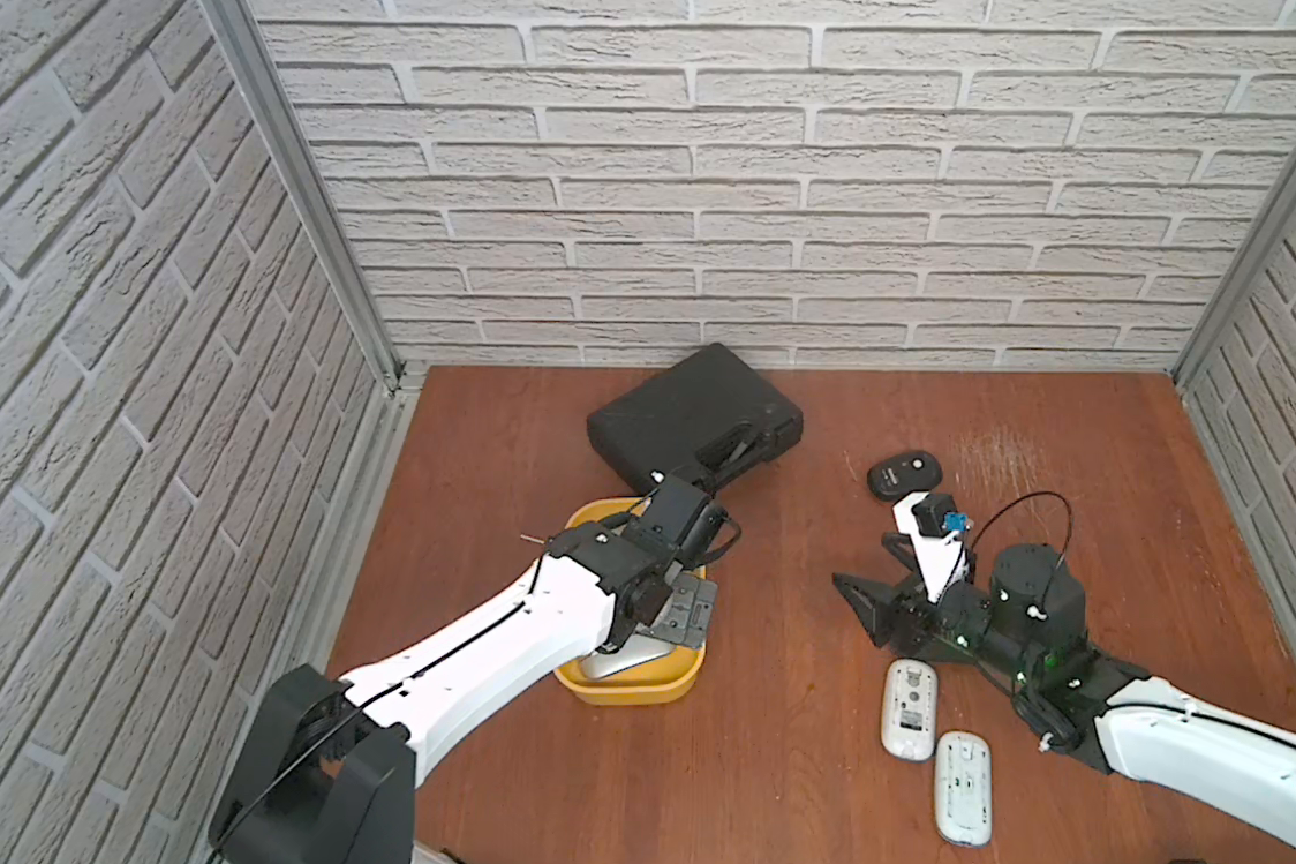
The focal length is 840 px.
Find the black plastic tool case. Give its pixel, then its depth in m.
(703, 419), 1.094 m
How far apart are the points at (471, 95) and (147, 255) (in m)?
0.376
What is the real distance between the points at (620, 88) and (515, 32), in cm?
12.1
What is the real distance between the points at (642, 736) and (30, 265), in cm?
67.1
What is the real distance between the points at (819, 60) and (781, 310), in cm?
35.7
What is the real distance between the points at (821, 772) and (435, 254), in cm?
81.3
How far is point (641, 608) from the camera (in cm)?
61.2
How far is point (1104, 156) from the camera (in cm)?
100.6
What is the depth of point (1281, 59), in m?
0.916
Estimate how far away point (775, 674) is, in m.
0.940
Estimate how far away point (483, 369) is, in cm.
124.5
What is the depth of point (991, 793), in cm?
84.2
